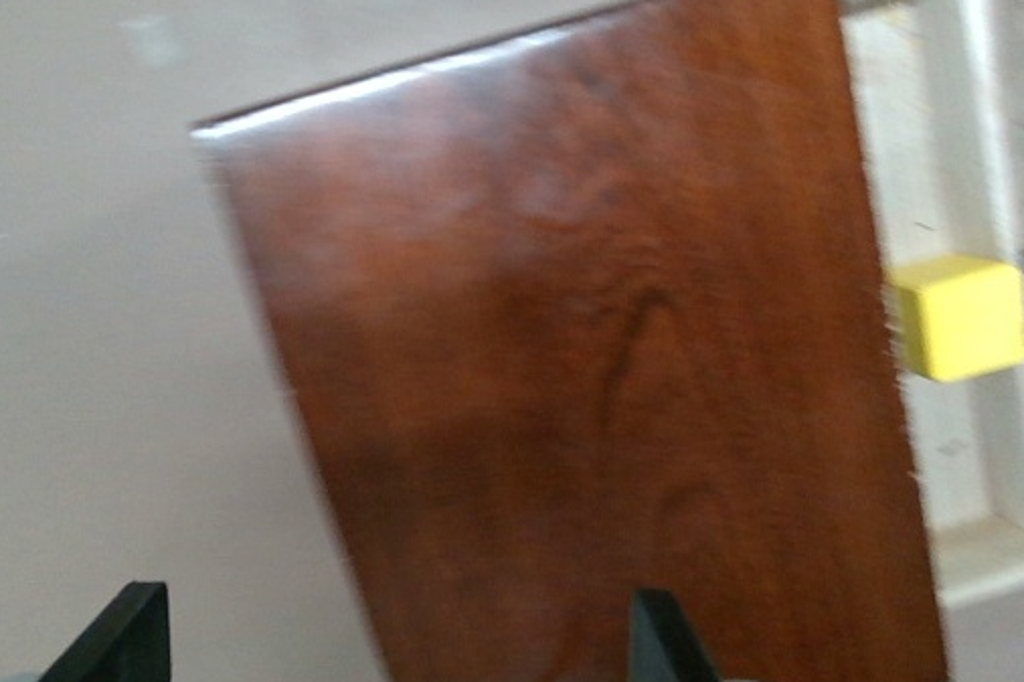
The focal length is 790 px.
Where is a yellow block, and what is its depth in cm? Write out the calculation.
Pixel: (964, 320)
Edges: (954, 256), (974, 376)
Size in pixels = √((974 - 954)² + (376 - 256)²) = 122 px
Actual size ≈ 6.3 cm
Depth = focal length × actual size / size in pixels = 790 × 6.3 / 122 = 40.8 cm
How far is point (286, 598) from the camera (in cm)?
56.9
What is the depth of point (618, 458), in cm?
34.1
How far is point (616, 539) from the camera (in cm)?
34.8
